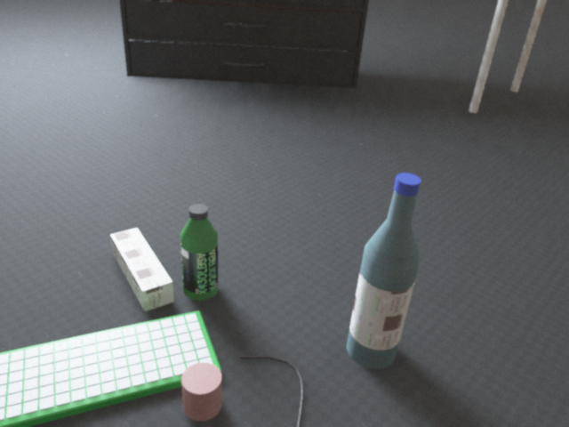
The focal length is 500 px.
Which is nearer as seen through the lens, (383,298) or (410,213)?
(410,213)

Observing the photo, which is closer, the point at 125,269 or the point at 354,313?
the point at 354,313

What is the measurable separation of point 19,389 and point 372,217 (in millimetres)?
746

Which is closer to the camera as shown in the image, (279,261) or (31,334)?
(31,334)

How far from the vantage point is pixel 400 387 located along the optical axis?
0.728 m

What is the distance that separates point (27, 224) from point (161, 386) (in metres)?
0.522

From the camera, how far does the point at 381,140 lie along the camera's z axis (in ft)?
4.908

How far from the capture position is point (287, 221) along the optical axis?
1087mm

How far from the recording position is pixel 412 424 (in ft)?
2.218

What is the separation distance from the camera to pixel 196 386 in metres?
0.641

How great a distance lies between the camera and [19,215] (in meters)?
1.037

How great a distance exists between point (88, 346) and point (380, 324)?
42.1cm

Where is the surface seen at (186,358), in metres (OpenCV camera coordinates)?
(-0.141, 0.209, 0.724)

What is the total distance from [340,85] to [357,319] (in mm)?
1344

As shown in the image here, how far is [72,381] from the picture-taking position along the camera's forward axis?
0.679m

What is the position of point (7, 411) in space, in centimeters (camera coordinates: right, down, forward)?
(-34.8, 24.9, 63.4)

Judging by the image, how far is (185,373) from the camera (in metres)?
0.657
